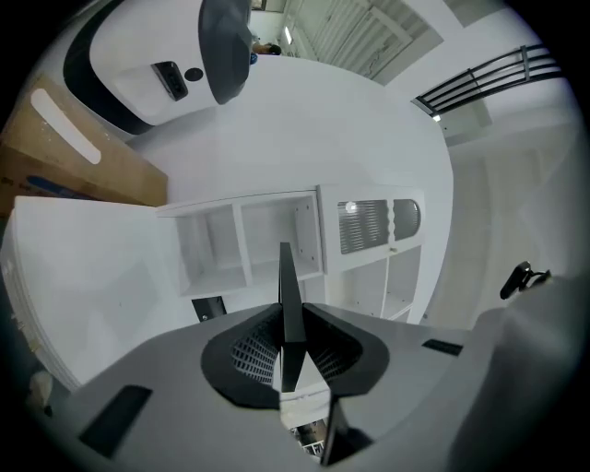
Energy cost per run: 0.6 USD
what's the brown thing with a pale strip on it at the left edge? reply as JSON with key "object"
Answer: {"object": "cardboard box"}
What distance is the point at 288,276 from the camera at in centimeters?
Answer: 12.9 cm.
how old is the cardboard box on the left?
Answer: Can't tell the box's age from a photo.
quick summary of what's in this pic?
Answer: A fisheye view past a grey and black gripper, showing white shelving units with open compartments, a cardboard box on the left and part of a white and dark grey machine at the top left.
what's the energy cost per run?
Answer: 0.6 USD
